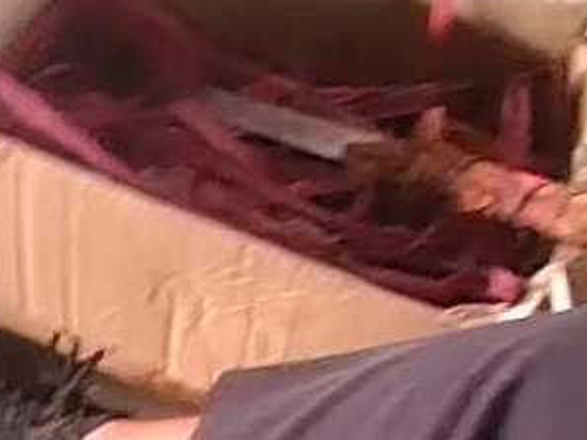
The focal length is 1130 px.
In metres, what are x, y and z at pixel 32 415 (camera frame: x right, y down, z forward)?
(-0.170, 0.127, 0.720)

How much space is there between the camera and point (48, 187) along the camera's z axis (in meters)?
0.625

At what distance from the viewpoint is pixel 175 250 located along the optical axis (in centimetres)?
61.0

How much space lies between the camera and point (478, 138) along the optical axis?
2.670 ft

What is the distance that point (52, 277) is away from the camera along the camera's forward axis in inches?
26.46

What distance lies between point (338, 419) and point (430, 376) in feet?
0.222

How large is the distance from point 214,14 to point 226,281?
1.201 feet

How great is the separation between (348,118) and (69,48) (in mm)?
260

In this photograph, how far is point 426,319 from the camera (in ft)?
1.874

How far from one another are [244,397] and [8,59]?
43.8 centimetres

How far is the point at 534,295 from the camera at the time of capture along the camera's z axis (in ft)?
2.025

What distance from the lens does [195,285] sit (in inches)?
24.55

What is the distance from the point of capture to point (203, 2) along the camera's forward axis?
910 mm

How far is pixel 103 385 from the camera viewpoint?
750 millimetres

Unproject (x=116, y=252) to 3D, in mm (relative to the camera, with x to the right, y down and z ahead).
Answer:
(-101, 18, 633)

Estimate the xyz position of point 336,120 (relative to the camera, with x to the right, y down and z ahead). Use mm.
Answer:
(30, -70, 806)
